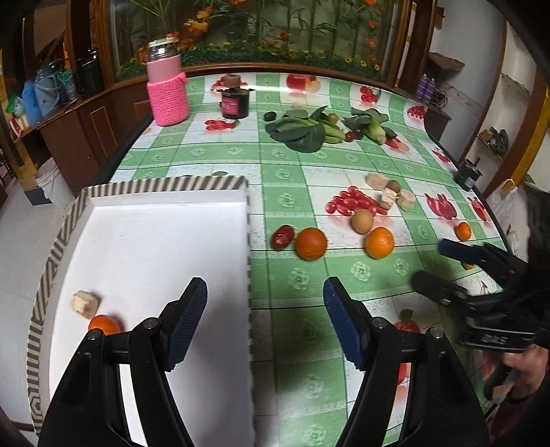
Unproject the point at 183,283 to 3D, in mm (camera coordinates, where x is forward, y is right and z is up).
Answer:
(178, -74, -53)

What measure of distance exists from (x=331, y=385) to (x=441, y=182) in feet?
1.431

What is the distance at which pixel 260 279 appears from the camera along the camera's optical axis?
19.0 cm

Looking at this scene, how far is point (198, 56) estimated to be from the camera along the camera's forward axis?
2.822ft

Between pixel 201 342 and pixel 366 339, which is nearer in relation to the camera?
pixel 366 339

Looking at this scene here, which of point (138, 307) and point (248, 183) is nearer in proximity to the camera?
point (138, 307)

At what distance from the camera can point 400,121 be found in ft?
1.589

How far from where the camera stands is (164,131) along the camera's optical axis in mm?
355

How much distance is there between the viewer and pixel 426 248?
0.728ft

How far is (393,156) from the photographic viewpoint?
0.354 meters

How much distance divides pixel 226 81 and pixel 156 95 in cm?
13.6

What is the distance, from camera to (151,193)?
0.731ft

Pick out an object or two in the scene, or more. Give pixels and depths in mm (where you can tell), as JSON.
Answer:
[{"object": "pink-sleeved jar", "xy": [167, 93], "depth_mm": 309}, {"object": "red date", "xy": [282, 236], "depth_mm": 203}, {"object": "brown round fruit", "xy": [362, 221], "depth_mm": 216}, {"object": "dark jar", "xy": [235, 103], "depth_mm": 359}, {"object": "beige chunk", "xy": [85, 303]}, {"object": "small orange", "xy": [463, 231]}]

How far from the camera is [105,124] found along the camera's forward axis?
93.3 centimetres

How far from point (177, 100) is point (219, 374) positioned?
43.1cm

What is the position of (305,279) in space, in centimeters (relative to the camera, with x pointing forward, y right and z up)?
(19.3, 3.8, -5.1)

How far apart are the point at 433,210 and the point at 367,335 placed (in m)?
0.323

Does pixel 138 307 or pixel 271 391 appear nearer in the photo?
pixel 271 391
